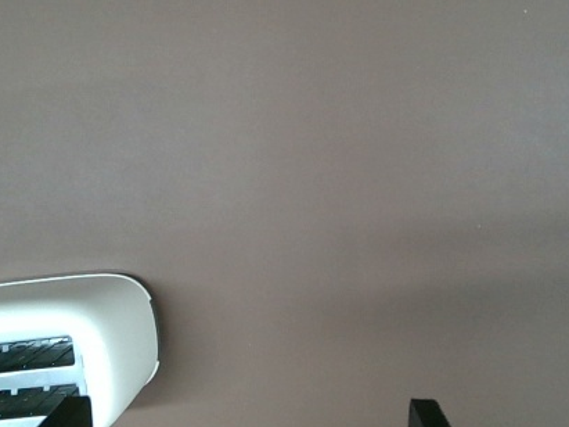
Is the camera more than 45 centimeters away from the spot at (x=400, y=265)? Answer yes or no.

Yes.

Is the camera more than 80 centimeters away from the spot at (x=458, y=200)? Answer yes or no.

No.

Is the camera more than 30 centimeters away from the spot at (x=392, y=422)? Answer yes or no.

Yes.

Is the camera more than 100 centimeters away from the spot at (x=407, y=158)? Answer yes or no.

No.

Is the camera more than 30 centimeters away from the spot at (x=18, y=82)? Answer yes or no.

Yes.

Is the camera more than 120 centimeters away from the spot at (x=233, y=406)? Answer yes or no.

No.

